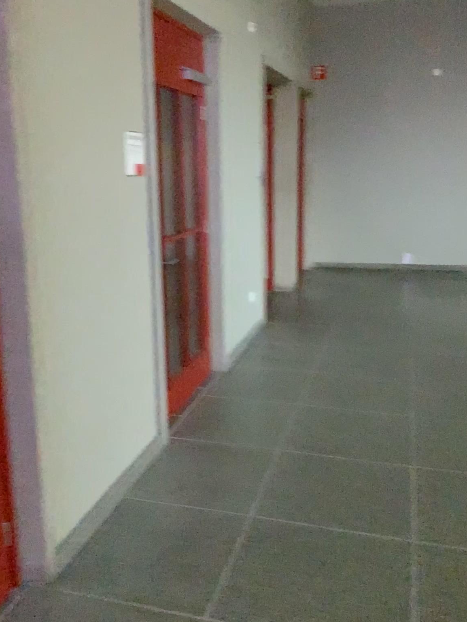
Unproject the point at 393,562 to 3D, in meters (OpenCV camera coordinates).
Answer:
(0.62, 0.98, 2.59)

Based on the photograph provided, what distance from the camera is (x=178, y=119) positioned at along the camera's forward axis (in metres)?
3.89

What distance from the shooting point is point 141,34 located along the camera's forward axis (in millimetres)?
3047

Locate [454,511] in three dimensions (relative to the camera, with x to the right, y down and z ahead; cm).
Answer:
(98, 89, 297)

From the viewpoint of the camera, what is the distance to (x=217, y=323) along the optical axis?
474cm

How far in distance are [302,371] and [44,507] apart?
2.69 metres

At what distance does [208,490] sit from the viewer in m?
3.13

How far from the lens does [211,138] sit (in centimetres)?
435

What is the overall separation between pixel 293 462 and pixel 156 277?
1202mm

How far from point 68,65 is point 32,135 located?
413 millimetres

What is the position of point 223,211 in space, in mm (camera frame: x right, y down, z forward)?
(-72, -729, 4656)

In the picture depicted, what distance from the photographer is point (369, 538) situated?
9.02 feet

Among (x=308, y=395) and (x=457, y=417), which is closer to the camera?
(x=457, y=417)

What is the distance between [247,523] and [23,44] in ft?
6.94

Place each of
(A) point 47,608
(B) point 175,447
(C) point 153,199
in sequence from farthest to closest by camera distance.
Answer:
(B) point 175,447 > (C) point 153,199 > (A) point 47,608

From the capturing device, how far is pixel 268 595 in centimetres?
241

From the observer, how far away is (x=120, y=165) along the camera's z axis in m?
2.95

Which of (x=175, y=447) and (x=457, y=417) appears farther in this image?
(x=457, y=417)

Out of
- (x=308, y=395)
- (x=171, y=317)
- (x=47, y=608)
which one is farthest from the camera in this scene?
(x=308, y=395)

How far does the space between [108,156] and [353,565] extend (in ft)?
6.48

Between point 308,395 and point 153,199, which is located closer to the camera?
point 153,199

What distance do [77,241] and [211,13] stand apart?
7.44 feet

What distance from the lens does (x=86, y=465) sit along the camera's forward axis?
276 centimetres
